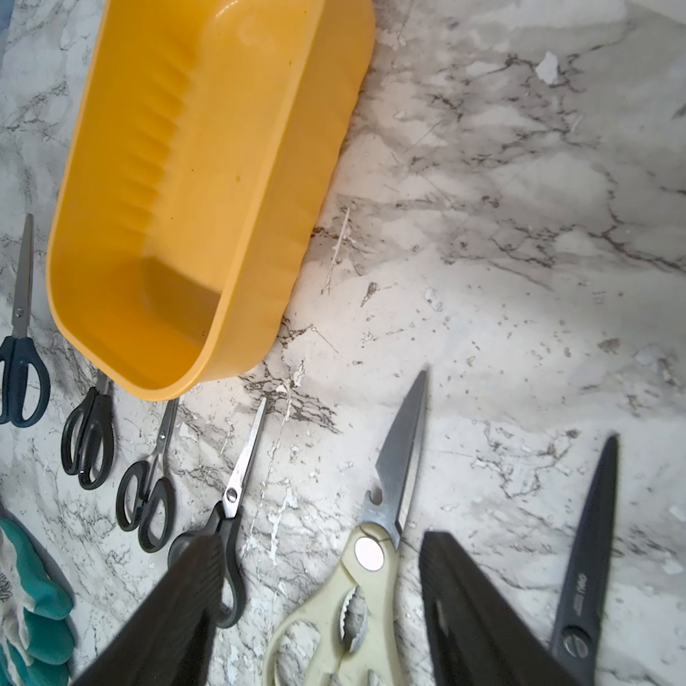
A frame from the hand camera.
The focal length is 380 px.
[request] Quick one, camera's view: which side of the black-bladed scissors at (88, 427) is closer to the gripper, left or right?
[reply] Right.
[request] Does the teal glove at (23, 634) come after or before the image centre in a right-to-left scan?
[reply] After.
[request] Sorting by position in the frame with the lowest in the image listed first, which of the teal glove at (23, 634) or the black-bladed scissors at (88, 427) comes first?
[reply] The teal glove.
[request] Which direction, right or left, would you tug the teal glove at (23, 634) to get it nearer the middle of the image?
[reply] Right.
